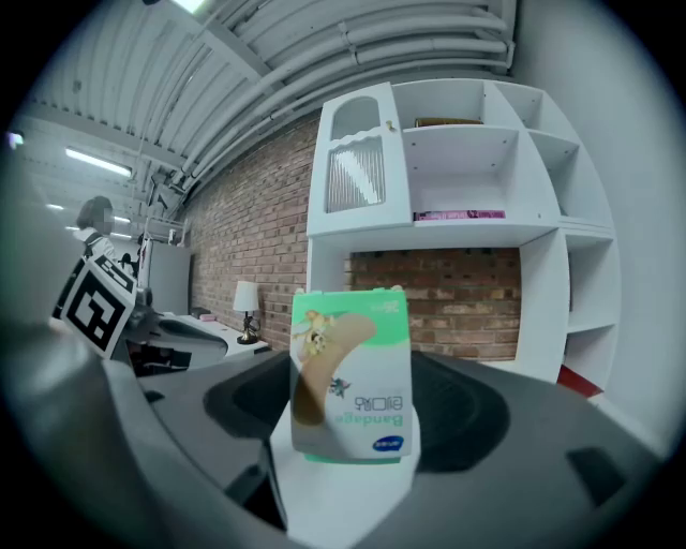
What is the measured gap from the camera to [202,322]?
1122mm

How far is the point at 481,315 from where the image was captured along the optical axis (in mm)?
523

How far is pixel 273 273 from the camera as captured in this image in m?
0.959

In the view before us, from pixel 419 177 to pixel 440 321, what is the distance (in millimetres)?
606

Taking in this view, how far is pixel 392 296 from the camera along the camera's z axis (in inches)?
3.68

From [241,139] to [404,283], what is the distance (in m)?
1.953

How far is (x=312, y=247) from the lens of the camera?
482 mm

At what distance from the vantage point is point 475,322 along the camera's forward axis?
1.743 feet

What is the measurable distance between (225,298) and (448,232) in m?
1.584

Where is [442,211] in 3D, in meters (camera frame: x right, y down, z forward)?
(0.235, -0.153, 0.357)

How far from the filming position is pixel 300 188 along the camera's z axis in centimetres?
93.7

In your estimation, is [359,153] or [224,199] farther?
[224,199]

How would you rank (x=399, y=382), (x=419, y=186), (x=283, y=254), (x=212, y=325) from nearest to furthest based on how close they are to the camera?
(x=399, y=382)
(x=419, y=186)
(x=283, y=254)
(x=212, y=325)

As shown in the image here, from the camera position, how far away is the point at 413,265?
648 millimetres

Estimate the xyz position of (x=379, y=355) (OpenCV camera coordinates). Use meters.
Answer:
(0.017, 0.045, 0.081)

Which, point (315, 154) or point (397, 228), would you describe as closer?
point (397, 228)

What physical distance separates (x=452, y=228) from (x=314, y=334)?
415mm

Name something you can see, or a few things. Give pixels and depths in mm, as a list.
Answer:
- bandage box (352, 375): 78 mm
